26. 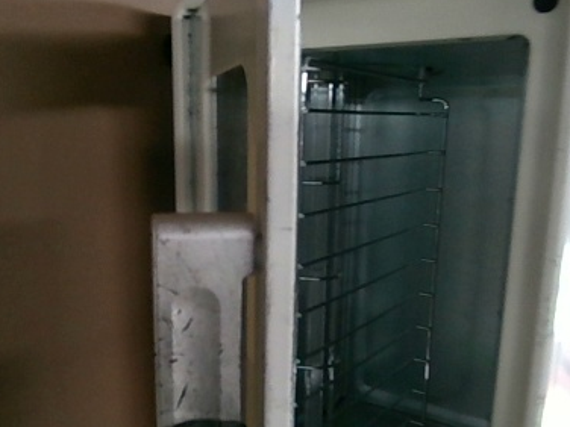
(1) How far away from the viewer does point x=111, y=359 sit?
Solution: 0.306 m
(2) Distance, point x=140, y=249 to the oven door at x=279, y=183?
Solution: 0.188 m
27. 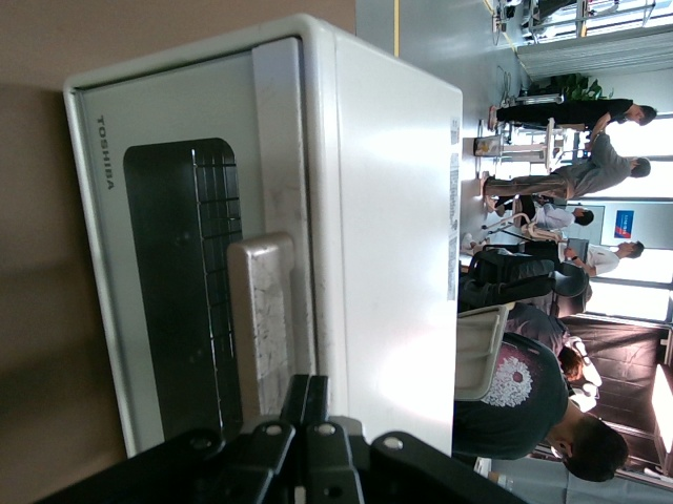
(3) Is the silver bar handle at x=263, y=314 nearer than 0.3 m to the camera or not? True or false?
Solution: True
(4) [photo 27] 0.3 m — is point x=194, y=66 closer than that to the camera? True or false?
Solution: True
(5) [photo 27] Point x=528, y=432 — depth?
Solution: 1.398 m
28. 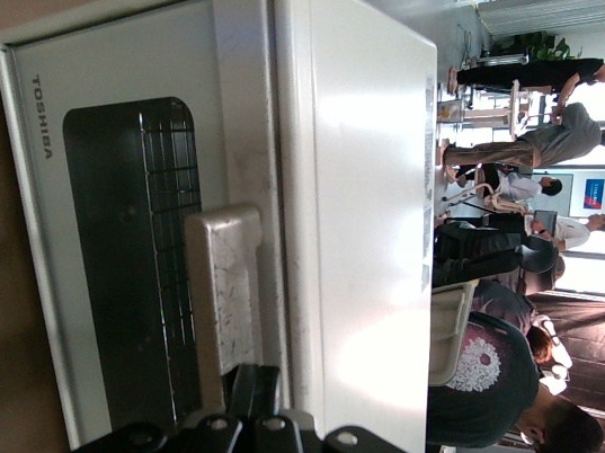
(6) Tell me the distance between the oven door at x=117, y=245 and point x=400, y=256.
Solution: 0.164 m
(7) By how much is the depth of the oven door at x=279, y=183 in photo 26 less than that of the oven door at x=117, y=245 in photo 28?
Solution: 0.093 m
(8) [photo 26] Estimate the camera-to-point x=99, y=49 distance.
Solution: 0.283 m
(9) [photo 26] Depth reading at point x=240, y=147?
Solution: 0.274 m
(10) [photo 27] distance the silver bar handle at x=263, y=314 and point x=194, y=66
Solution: 0.114 m
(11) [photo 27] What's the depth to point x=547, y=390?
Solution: 1.450 m
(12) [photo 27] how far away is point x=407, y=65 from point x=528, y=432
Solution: 1.518 m
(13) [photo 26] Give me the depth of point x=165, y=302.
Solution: 0.156 m
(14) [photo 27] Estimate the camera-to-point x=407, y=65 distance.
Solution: 0.215 m
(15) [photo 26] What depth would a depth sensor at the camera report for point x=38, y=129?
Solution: 0.258 m
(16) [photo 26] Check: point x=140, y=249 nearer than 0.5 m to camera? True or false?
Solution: True
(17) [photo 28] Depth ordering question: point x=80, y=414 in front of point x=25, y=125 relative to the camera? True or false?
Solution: False
